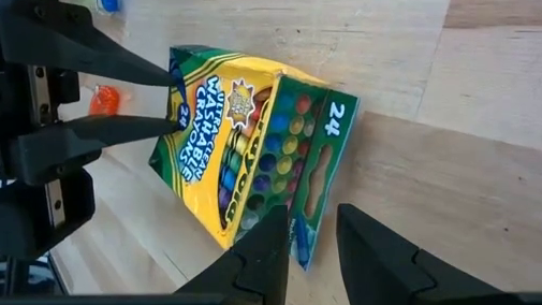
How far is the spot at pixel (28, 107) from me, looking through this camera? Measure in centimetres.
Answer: About 19.7 centimetres.
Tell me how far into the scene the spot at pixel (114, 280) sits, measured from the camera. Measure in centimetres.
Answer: About 30.4 centimetres.
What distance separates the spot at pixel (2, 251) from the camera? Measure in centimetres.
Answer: About 20.3 centimetres.
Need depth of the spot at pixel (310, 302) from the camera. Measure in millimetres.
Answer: About 142 millimetres.
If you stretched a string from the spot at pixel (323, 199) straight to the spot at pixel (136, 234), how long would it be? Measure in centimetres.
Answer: About 19.6 centimetres.
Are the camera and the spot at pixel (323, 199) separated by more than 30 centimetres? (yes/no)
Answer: No.
